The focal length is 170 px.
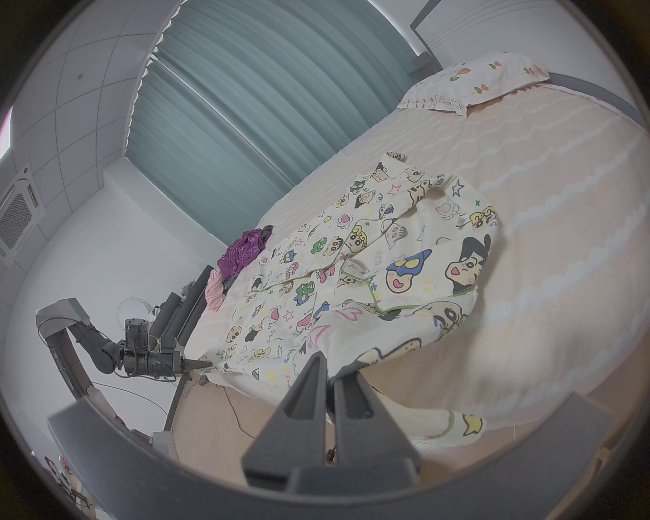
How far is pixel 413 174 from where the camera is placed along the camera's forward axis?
0.28 m

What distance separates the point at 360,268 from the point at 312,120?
1615mm

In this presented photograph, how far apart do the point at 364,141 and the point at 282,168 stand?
1072 millimetres

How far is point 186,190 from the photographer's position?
6.247ft

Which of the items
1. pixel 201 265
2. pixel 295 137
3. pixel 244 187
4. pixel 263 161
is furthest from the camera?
pixel 201 265

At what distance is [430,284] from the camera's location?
13.9 cm

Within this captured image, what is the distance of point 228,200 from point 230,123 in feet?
3.07

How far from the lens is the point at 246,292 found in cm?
57.6

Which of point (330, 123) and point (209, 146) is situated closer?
point (330, 123)

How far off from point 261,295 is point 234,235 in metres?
2.35

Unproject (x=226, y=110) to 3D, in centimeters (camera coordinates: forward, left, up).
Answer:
(121.8, 94.4, 144.3)

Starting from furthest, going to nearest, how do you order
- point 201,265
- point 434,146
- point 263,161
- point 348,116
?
point 201,265
point 263,161
point 348,116
point 434,146

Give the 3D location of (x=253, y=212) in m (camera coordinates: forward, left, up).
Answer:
(2.067, 0.903, 0.607)

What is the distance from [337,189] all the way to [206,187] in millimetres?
2135

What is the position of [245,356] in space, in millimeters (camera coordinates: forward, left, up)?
(302, 157, -190)

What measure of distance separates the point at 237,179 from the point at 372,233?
203.4cm

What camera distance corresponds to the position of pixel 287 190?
179.7 centimetres

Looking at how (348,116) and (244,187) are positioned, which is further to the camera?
(244,187)

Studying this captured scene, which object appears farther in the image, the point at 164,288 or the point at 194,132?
the point at 164,288

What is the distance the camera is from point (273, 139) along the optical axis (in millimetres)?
1431

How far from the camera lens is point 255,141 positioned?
145.4 cm

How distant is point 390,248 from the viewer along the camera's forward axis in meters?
0.23

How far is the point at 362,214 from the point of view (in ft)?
1.12
